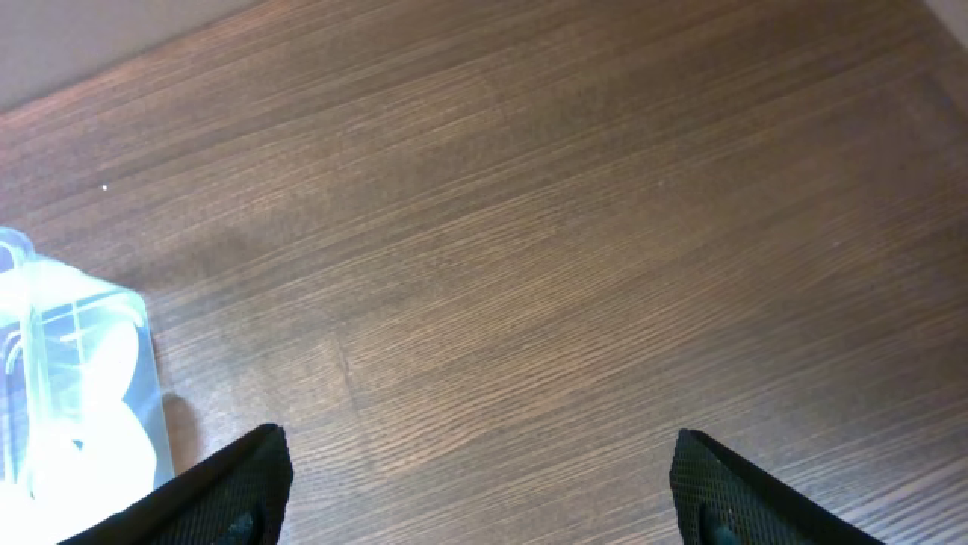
Query: how far forward along the tool axis is the container seen at [85, 447] relative to the finger tips
A) 298 mm
B) 86 mm
C) 160 mm
Result: C) 160 mm
Query: Is the tool tip left of the container seen at [85, 447]?
A) Yes
B) No
Result: B) No
